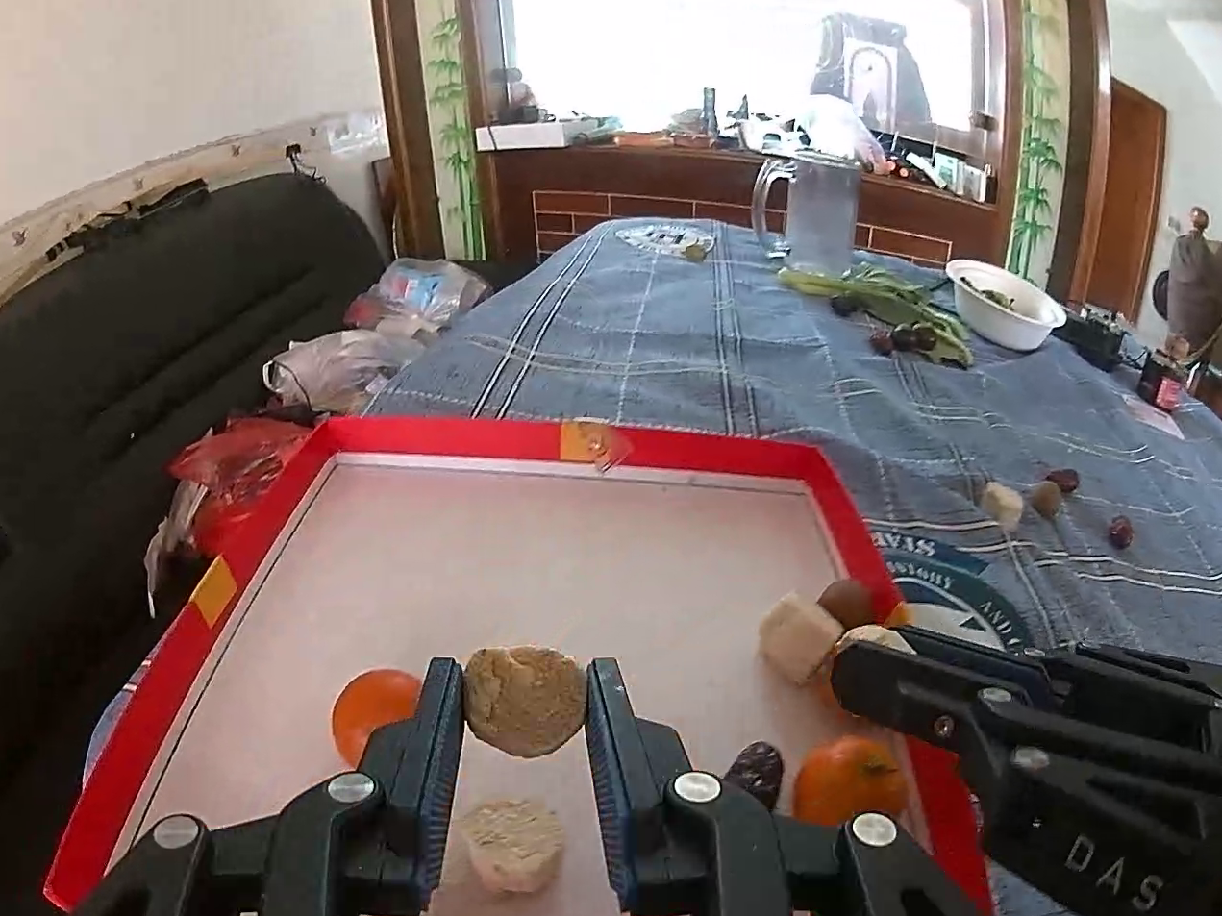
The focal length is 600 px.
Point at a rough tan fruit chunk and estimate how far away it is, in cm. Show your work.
Position in the image: (526, 723)
Edge pixels: (523, 646), (527, 759)
Apparent size = √((527 − 523)² + (759 − 646)²) = 113 px
Actual size ≈ 2.3 cm
Distance = focal length × actual size / apparent size = 600 × 2.3 / 113 = 12.2 cm
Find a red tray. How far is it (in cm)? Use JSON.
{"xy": [723, 449], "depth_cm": 28.2}
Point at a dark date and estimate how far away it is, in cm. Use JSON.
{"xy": [757, 771], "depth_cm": 14.8}
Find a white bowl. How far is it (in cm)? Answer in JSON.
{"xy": [1007, 316], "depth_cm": 40.9}
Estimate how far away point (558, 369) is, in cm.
40.4
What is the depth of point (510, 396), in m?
0.376
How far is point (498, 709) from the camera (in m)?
0.112
